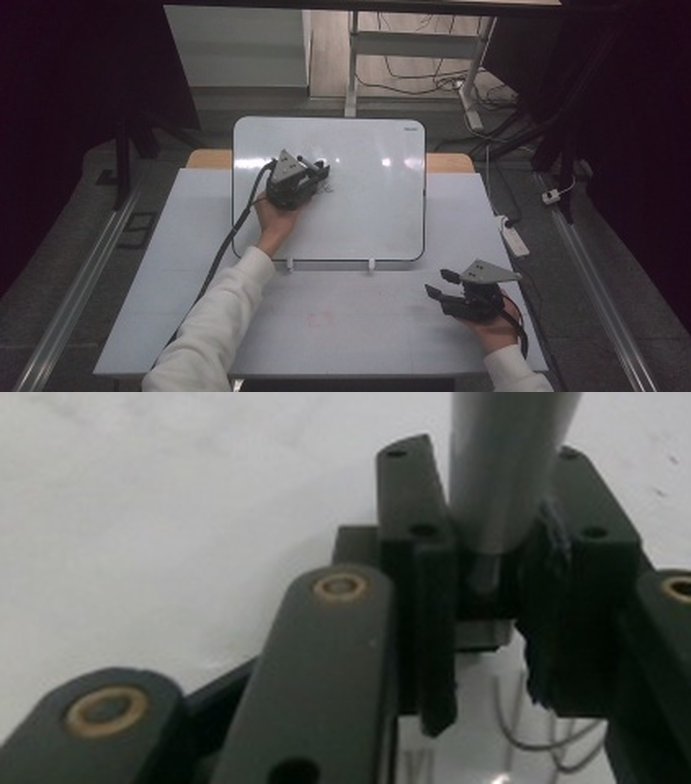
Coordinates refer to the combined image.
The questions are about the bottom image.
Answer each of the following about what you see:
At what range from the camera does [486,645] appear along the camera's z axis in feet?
0.34

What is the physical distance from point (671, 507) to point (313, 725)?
12.2 cm

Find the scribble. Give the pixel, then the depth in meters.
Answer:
(519, 755), 0.114 meters

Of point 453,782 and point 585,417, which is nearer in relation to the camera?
point 453,782

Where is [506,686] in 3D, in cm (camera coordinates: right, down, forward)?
(3.0, 1.8, 11.8)

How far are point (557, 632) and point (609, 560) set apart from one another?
0.01m

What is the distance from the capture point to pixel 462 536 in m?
0.09

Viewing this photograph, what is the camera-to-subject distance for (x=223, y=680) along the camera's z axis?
0.08 meters

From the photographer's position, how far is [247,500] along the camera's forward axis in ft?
0.37

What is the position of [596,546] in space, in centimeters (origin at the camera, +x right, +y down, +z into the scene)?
(3.1, -0.5, 7.6)

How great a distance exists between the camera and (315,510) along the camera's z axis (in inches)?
4.61

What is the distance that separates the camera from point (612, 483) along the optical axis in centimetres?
14.1

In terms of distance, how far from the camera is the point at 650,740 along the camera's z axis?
72mm

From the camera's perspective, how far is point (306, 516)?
11.7cm

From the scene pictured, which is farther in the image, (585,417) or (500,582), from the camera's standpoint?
(585,417)

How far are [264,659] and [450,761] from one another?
0.181ft

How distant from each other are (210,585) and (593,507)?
2.38 inches

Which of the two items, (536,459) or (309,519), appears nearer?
(536,459)
